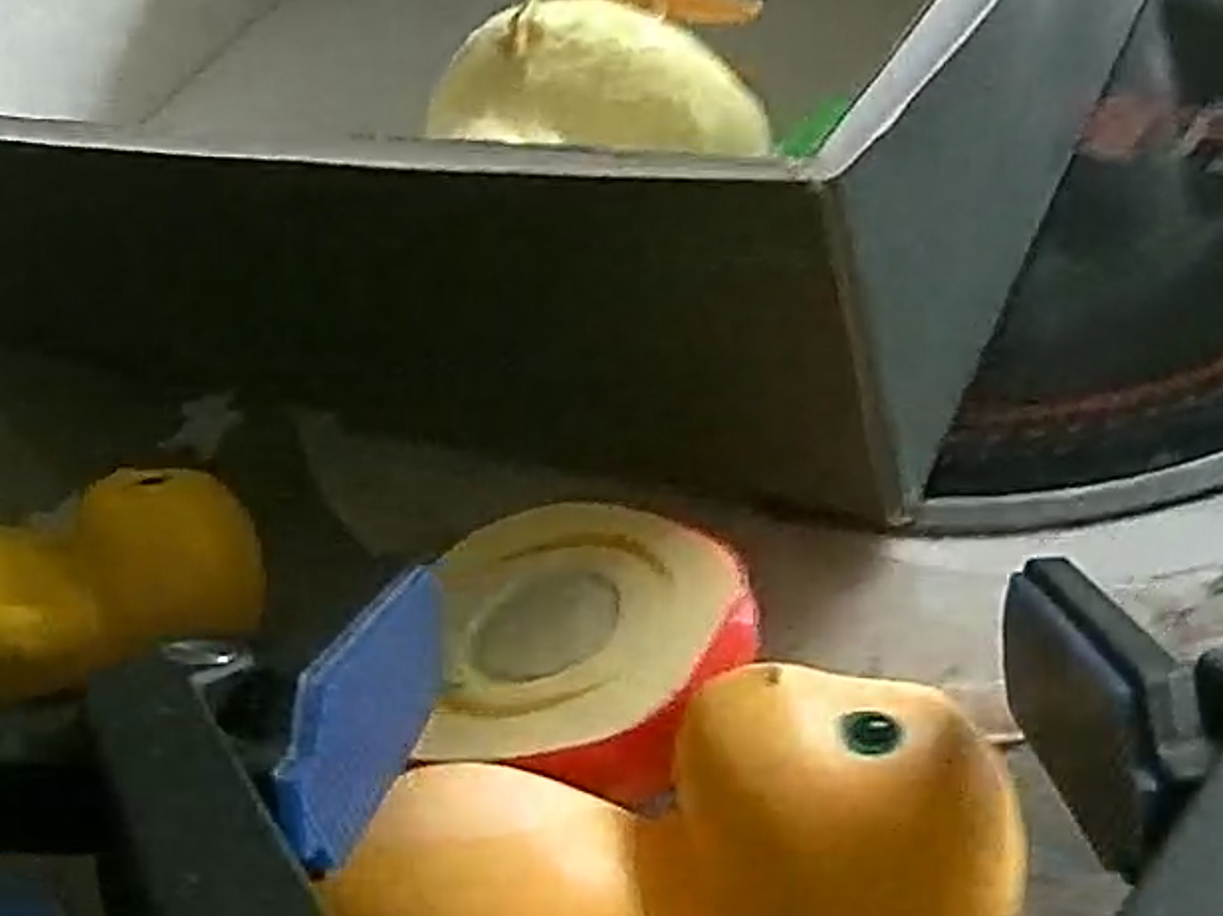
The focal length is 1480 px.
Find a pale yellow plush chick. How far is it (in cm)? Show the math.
Location: (605, 88)
Endpoints: (451, 58), (747, 85)
Size in the image = sqrt((747 - 451)**2 + (85 - 58)**2) = 297 px
Physical size ~ 5.8 cm
Depth = focal length * physical size / size in the image = 1480 * 5.8 / 297 = 28.9 cm
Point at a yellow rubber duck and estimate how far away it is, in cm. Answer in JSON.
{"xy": [70, 587], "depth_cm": 22.2}
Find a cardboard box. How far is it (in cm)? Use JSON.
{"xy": [526, 326], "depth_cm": 22.8}
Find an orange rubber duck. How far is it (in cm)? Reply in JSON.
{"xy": [704, 841], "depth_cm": 14.0}
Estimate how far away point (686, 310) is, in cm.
20.8
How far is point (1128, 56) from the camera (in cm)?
31.2
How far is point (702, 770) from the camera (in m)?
0.144
